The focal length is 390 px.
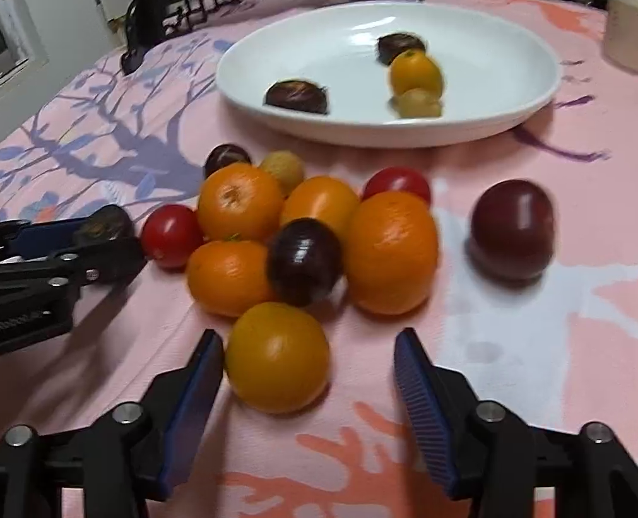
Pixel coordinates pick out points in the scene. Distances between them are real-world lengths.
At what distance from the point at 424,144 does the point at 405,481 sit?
0.15m

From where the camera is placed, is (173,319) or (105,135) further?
(105,135)

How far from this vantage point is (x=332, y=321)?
0.15m

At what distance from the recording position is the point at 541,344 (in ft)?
0.43

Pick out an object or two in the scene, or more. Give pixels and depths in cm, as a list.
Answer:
- lone reddish plum (511, 228): 13.3 cm
- yellow-orange citrus (278, 358): 11.6 cm

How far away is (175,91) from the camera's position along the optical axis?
329 mm

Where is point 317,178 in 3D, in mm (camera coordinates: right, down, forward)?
(-1, -34, 163)

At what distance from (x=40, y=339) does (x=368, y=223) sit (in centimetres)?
12.1

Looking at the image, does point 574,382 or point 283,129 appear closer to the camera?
point 574,382

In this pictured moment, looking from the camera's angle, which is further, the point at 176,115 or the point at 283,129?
the point at 176,115

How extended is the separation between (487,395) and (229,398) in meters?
0.09

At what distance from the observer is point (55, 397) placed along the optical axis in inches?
5.60

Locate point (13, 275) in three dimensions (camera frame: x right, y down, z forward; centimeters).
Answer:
(-10.7, 0.7, 10.6)

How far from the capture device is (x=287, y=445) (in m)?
0.12

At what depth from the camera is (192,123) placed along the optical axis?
0.878ft

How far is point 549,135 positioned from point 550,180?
0.05 metres

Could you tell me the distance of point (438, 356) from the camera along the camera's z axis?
0.447ft

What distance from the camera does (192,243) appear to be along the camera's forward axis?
0.565 feet
